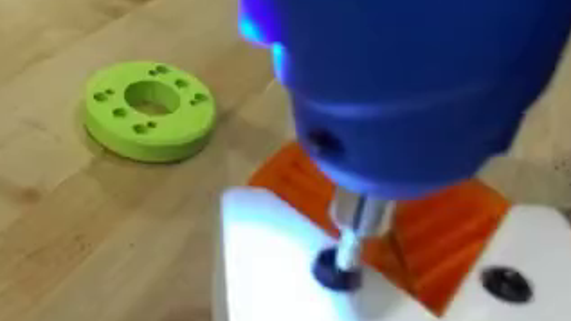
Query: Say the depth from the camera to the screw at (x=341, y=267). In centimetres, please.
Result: 10.0 cm.
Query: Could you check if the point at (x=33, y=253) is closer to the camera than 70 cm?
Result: Yes.
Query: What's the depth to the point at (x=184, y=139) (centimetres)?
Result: 39.9 cm.
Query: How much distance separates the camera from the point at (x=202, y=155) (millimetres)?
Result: 416 mm.
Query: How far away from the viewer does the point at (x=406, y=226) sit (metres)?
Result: 0.126 m.
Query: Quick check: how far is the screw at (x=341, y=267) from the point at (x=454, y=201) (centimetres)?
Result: 3.8 cm.
